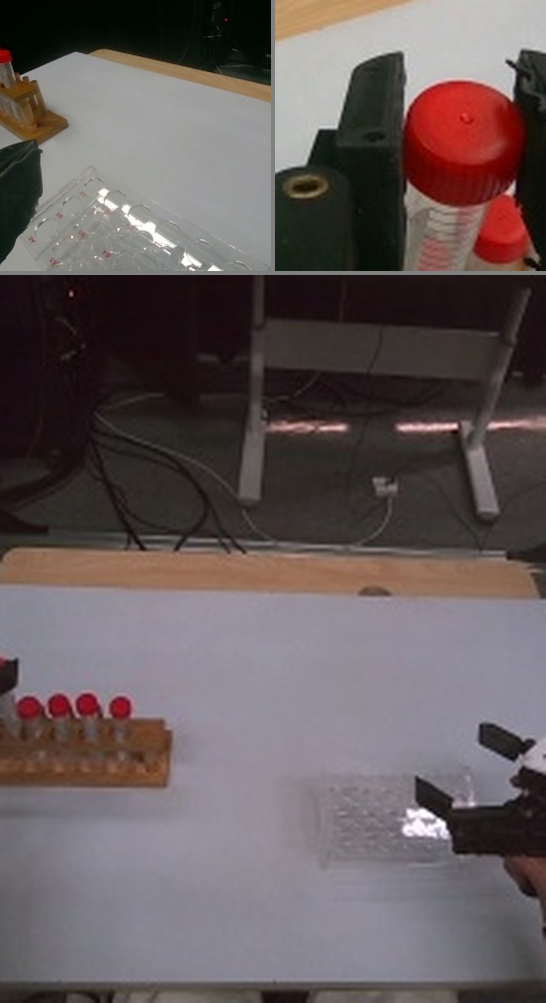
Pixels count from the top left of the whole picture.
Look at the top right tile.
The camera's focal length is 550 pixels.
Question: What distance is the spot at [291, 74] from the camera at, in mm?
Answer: 414 millimetres

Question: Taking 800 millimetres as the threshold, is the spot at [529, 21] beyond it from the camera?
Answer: no

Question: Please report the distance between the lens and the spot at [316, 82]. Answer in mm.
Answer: 408 millimetres

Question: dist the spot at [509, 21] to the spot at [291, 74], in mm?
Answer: 182 millimetres

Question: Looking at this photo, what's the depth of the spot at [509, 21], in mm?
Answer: 449 millimetres

